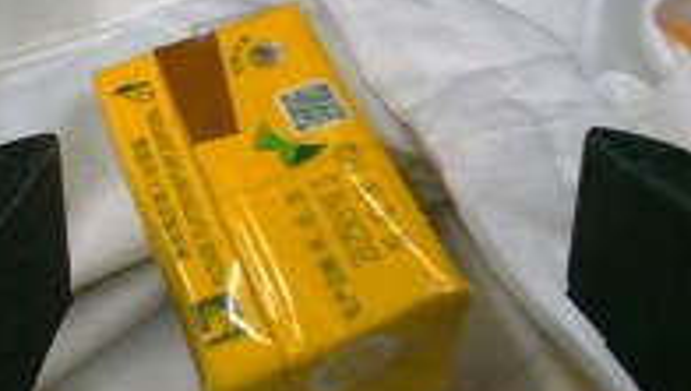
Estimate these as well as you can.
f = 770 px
- Tell me how far into the scene the spot at x=68, y=103 sits, measured from the camera. Report lengths in inches.
- 7.5 inches
- Judging from the image, how far is the spot at x=68, y=160 from the spot at x=156, y=332 in inches?
- 2.2 inches
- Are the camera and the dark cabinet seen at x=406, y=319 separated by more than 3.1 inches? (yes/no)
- I don't see a dark cabinet.
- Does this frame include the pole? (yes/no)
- no
- camera to the yellow juice carton seen at x=287, y=287 distance pls
Report lengths in inches.
- 4.2 inches
